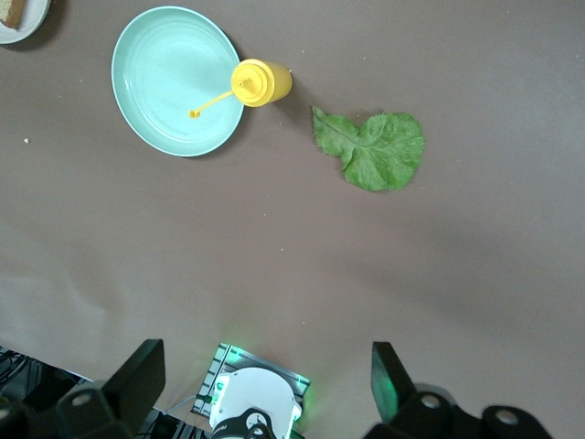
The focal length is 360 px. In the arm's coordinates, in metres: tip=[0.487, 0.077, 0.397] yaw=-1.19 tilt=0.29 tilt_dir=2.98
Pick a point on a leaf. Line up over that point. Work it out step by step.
Leaf: at (380, 151)
Spot straight below the gripper: (324, 167)
Gap right in the picture ≈ 0.080 m
Gap up in the picture ≈ 0.027 m
Picture right, in the arm's axes = (cos(yaw), sin(yaw)) = (cos(-1.19), sin(-1.19)) = (0.372, -0.928)
Picture up, in the arm's axes = (-sin(yaw), cos(yaw)) = (0.928, 0.372)
Move = gap right × picture right + gap up × picture up = 0.080 × (0.372, -0.928) + 0.027 × (0.928, 0.372) = (0.055, -0.064) m
New position = tip + move = (0.487, 0.077) + (0.055, -0.064) = (0.542, 0.013) m
Length of the move = √(0.055² + (-0.064)²) = 0.084 m
Lined up before the move (within 0.02 m)? 0.084 ≥ 0.02, so no
